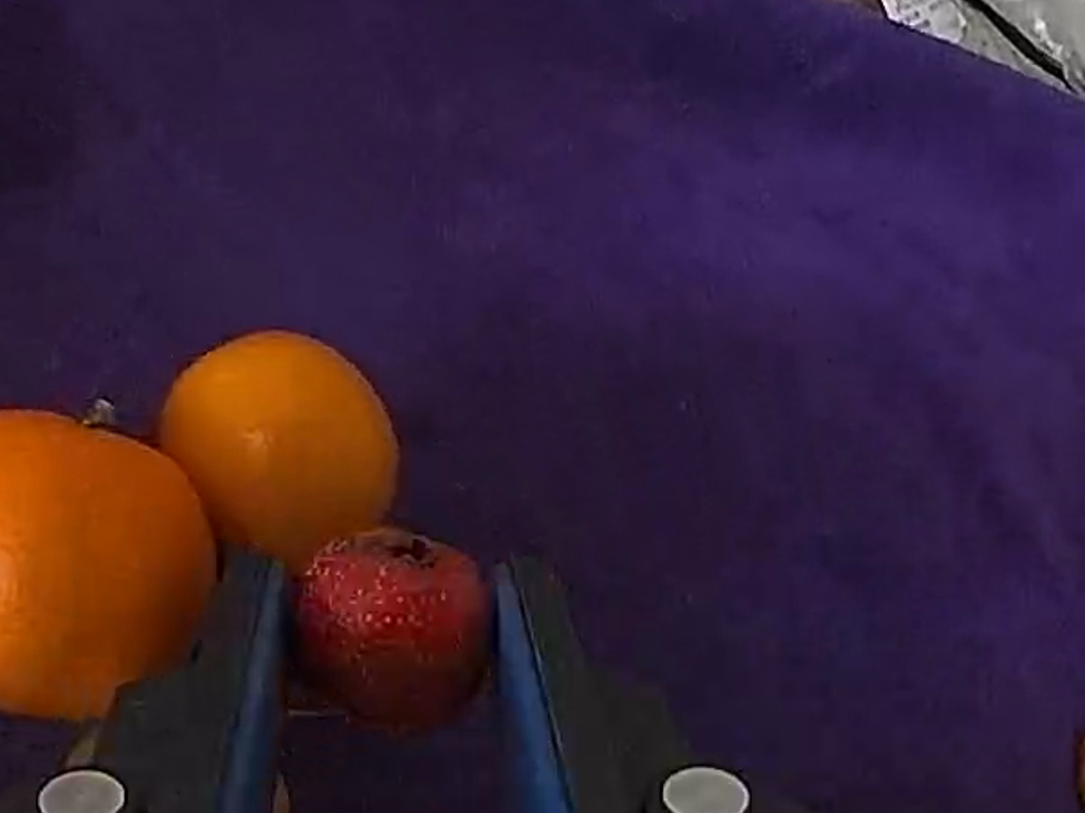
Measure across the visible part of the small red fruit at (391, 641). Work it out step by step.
True span ≈ 2.1 cm
Endpoints: (391, 529), (391, 727)
Span in pixels = 727 - 529 = 198 px
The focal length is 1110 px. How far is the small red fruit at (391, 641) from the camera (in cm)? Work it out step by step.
Distance from the camera = focal length × true span / span in pixels = 1110 × 2.1 / 198 = 11.8 cm
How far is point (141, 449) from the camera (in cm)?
13.2
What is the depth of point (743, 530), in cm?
18.6
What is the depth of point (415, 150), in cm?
21.7
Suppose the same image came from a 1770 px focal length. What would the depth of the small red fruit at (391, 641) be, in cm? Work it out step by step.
Distance from the camera = focal length × true span / span in pixels = 1770 × 2.1 / 198 = 18.8 cm
